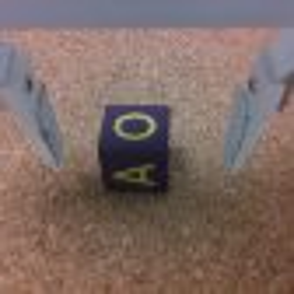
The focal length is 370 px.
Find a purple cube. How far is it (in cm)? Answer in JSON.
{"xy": [138, 148], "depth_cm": 16.0}
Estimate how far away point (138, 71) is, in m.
0.259
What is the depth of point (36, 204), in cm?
18.6
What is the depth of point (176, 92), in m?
0.242
